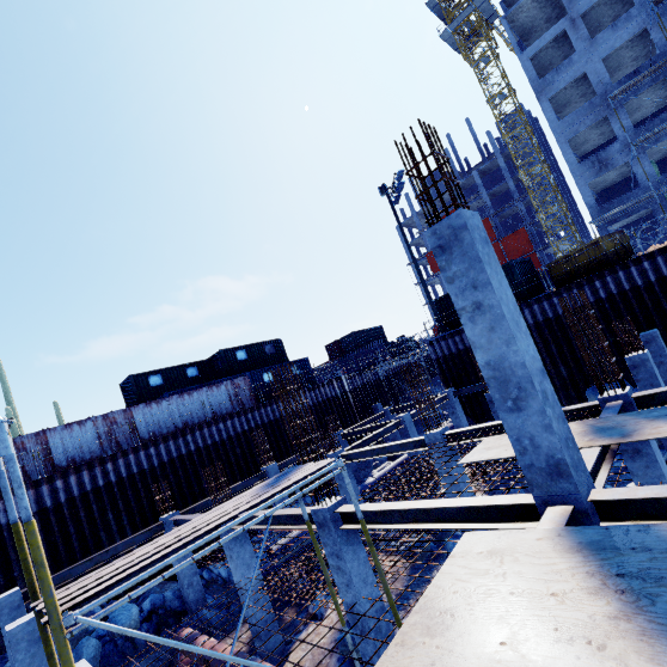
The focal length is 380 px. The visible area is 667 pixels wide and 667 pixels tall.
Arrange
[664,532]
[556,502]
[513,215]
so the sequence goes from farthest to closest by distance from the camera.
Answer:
[513,215] → [556,502] → [664,532]

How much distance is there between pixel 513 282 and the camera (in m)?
21.6

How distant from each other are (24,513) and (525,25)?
159ft

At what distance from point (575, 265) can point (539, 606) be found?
20256 mm

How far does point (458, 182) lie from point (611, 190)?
136 feet

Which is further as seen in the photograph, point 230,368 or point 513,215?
point 513,215

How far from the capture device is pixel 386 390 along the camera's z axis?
3645 centimetres

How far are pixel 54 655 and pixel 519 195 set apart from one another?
69734mm

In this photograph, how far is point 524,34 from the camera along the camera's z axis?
121 ft

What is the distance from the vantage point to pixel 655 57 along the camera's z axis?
27.8 meters

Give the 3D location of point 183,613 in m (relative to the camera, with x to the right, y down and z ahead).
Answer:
(-5.92, 11.12, 14.83)

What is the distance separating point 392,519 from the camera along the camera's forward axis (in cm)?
720

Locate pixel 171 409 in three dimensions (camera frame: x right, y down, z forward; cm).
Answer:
(-900, 429, 2135)

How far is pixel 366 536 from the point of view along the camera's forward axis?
6.21 metres

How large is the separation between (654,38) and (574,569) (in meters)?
39.4

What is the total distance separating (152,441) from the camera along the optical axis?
787 inches

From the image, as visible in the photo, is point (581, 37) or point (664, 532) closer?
point (664, 532)

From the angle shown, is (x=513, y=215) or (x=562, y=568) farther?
(x=513, y=215)

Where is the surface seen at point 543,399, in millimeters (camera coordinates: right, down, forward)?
(2739, 878, 4896)

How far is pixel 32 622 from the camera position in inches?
320

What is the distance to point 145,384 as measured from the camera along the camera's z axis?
27.8m

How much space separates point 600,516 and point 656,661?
2.75 meters

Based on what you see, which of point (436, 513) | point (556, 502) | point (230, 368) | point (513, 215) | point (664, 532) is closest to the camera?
point (664, 532)
